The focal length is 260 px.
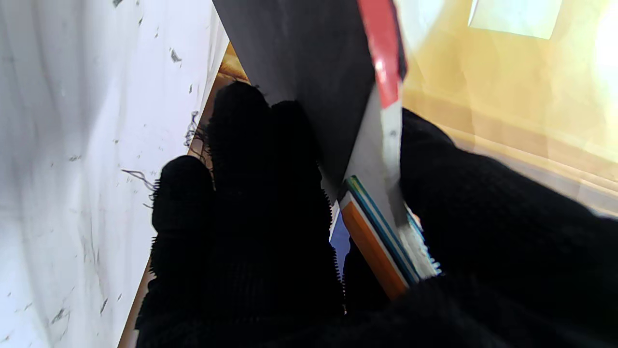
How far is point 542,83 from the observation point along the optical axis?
49.5 cm

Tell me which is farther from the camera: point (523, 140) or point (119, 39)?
point (523, 140)

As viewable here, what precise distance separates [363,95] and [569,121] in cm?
64.8

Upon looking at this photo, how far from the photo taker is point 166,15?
25.6cm

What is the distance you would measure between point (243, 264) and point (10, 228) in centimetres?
20.1

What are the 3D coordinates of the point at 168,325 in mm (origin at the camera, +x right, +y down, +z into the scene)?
(-40, 44, 76)

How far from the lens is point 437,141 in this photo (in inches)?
3.03

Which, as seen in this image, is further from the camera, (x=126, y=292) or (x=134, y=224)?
(x=126, y=292)

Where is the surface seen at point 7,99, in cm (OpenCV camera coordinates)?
(-17.1, -4.2, 14.6)

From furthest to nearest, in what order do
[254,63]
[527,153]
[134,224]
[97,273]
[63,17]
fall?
[527,153] → [134,224] → [97,273] → [63,17] → [254,63]

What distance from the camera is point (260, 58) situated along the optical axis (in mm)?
123

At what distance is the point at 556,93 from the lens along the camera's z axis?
1.621ft

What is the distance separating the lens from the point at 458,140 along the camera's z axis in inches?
19.26

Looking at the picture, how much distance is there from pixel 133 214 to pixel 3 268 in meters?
0.135

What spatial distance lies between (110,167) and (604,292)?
0.312 meters

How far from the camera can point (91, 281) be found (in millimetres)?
268

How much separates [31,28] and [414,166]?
21.8cm

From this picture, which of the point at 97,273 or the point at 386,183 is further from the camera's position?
the point at 97,273

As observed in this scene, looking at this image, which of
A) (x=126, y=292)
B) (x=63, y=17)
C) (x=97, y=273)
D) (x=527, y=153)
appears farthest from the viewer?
(x=527, y=153)

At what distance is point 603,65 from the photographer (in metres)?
0.493

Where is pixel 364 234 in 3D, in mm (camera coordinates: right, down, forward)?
(20, 21, 94)

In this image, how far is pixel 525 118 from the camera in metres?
0.492

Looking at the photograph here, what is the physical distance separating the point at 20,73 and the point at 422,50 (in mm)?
550
